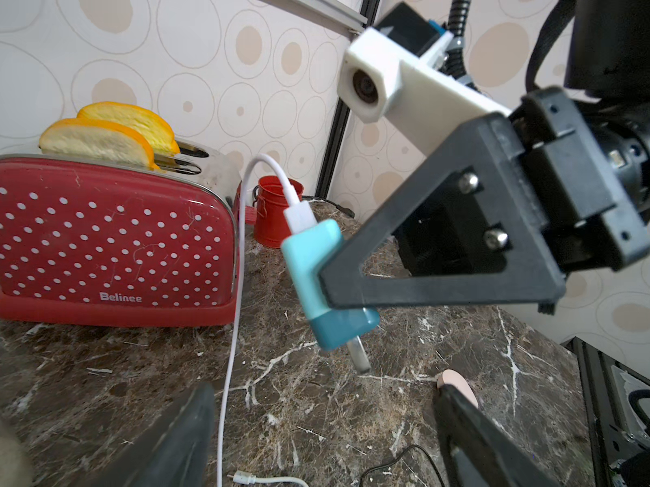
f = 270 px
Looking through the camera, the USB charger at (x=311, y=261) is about 11 cm away.
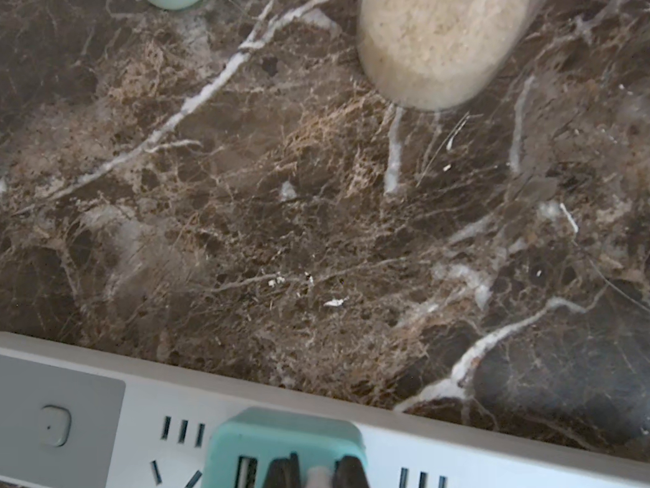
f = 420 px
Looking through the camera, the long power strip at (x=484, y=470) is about 14 cm away.
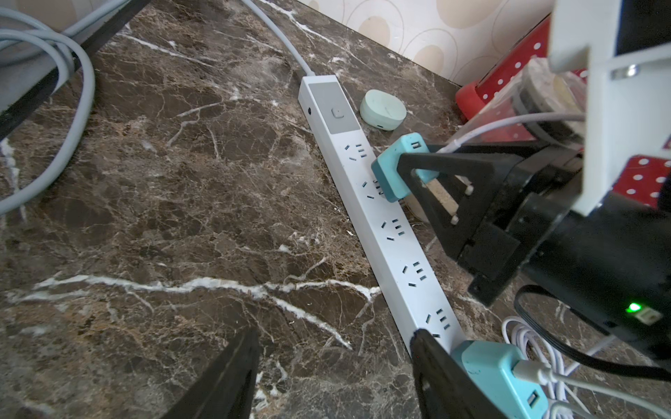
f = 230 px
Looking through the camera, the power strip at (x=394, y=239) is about 22 cm away.
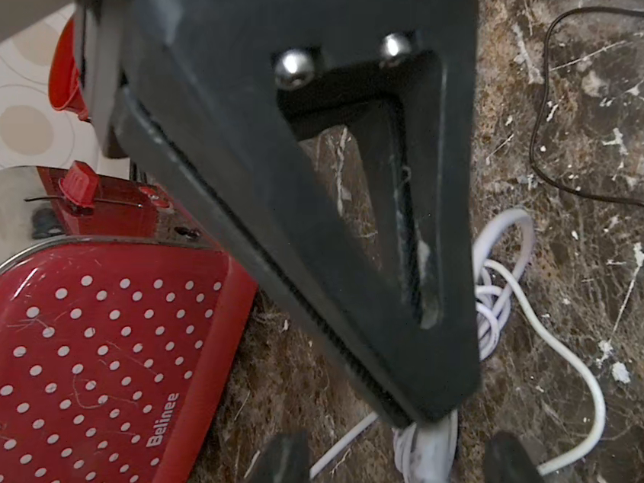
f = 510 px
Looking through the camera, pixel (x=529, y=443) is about 28 cm away.
